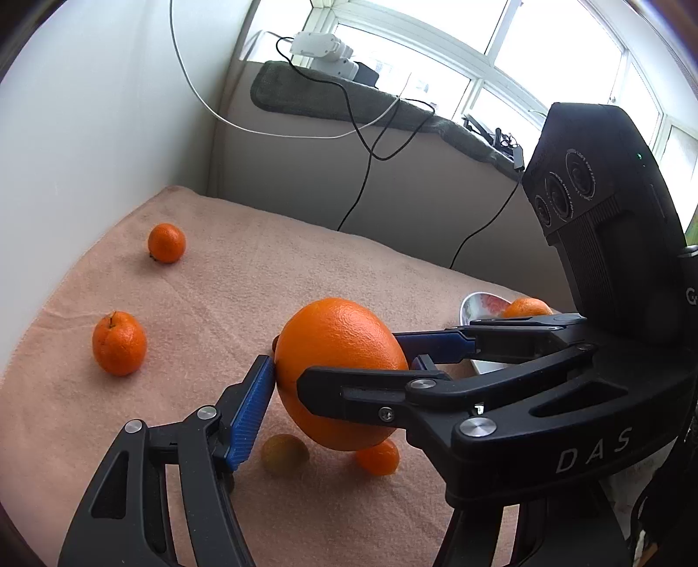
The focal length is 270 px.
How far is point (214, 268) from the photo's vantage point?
219 millimetres

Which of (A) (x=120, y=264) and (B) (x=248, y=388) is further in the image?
(A) (x=120, y=264)

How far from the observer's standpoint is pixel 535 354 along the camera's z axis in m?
0.10

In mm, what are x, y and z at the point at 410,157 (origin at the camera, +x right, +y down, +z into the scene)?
(108, -217, 390)

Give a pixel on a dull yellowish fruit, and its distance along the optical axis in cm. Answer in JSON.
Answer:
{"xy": [285, 454], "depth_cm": 11.5}

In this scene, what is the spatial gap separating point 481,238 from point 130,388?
574 mm

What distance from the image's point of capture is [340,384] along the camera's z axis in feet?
0.28

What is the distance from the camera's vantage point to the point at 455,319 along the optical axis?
0.934 ft

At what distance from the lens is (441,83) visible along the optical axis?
0.87 meters

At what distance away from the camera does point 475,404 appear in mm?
56

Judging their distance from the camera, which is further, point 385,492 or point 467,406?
point 385,492

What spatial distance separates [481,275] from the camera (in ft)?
1.79

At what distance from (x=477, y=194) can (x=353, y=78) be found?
0.988 ft

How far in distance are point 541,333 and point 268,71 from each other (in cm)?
45.6

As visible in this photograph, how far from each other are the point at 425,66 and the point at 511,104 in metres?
0.44

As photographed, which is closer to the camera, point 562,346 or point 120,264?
point 562,346

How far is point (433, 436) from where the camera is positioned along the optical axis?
0.05 m

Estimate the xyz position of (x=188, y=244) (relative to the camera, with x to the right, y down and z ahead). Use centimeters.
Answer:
(-15.2, -4.6, 22.9)
